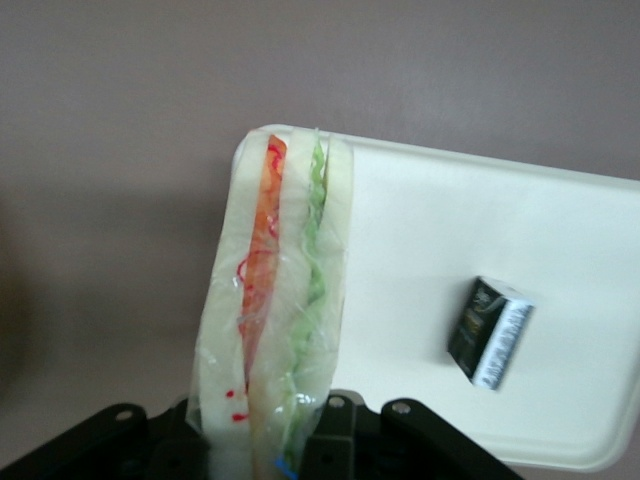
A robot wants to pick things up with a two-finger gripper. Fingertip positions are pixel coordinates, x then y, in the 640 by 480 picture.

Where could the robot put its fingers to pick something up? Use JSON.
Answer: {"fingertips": [[443, 321], [521, 352]]}

